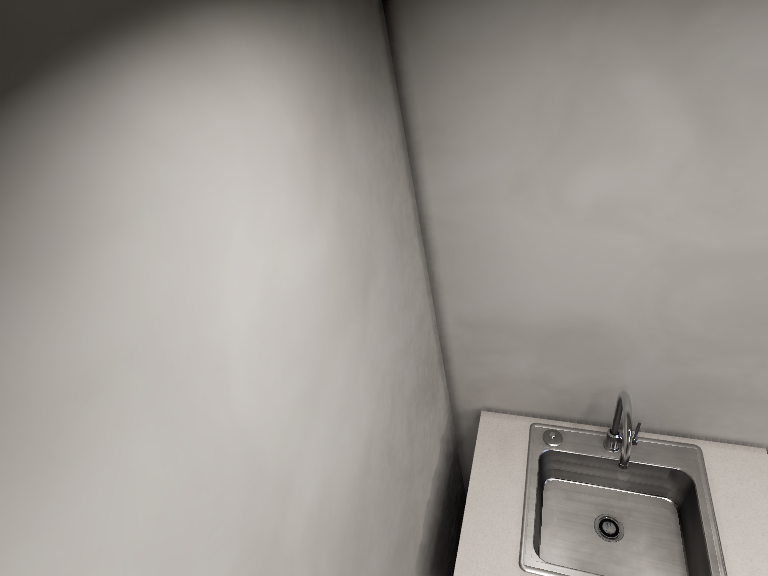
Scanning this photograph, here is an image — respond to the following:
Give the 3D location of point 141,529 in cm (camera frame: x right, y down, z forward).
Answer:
(-23.4, 23.3, 46.1)

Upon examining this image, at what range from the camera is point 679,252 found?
116.7 cm

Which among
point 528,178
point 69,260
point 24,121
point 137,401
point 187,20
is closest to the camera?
point 24,121

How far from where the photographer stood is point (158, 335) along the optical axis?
1.542ft

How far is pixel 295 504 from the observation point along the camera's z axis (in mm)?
744

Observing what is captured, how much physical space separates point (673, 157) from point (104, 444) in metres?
1.138

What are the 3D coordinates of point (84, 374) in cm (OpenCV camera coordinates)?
(-24.9, 7.2, 39.7)

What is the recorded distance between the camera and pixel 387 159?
1062mm

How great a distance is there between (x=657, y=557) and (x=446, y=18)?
1664 millimetres

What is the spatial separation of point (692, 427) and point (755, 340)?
42.9cm

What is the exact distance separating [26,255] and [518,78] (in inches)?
37.57

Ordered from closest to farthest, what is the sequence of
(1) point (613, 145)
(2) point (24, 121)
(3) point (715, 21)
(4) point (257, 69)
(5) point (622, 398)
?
(2) point (24, 121)
(4) point (257, 69)
(3) point (715, 21)
(1) point (613, 145)
(5) point (622, 398)

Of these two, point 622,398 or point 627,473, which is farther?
point 627,473

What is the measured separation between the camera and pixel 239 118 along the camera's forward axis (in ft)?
1.874

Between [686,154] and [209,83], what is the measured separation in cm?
97.0

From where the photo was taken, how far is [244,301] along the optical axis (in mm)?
597

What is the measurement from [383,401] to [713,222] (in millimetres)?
863

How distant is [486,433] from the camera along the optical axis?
1.753 metres

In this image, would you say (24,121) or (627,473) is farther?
(627,473)

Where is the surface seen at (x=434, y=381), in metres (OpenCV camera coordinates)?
(0.168, 0.312, 1.592)

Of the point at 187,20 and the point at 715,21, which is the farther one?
the point at 715,21

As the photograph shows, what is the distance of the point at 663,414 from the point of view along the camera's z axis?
1.559 meters

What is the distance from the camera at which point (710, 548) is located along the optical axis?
1.346m
